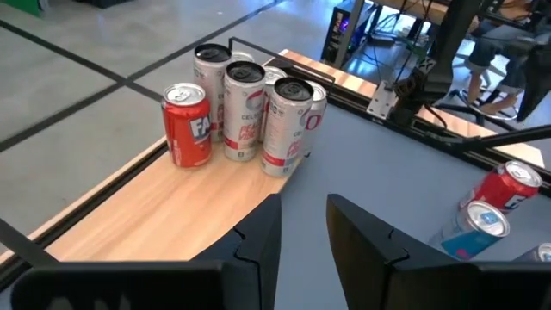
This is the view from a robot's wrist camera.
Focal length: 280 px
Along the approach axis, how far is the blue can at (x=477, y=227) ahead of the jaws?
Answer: 20 cm
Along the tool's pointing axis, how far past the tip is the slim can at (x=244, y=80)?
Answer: 30 cm
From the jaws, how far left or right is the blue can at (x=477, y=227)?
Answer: Right by 24 cm
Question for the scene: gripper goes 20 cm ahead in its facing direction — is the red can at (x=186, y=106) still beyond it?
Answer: Yep
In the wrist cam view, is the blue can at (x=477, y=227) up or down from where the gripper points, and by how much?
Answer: Down by 15 cm
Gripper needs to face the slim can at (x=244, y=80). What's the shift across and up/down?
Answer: Left by 6 cm / up by 2 cm
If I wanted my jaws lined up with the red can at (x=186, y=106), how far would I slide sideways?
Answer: Left by 14 cm
